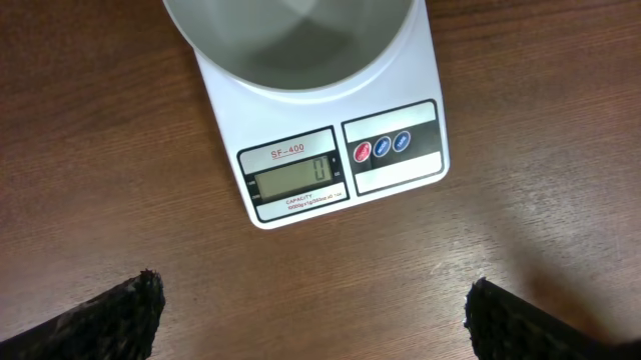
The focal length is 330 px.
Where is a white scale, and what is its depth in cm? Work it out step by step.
Location: (331, 153)
Edge pixels: (224, 142), (441, 92)
Size in pixels = sqrt((441 - 224)^2 + (142 - 92)^2) = 223 px
Physical size: about 15.2 cm
Distance from the camera = focal length * physical size / size in pixels = 330 * 15.2 / 223 = 22.5 cm
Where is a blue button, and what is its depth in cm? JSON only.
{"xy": [402, 140], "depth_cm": 23.1}
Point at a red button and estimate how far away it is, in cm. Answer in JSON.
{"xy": [364, 149], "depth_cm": 22.9}
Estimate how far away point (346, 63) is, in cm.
18.0
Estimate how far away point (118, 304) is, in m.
0.079
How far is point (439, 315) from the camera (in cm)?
28.2
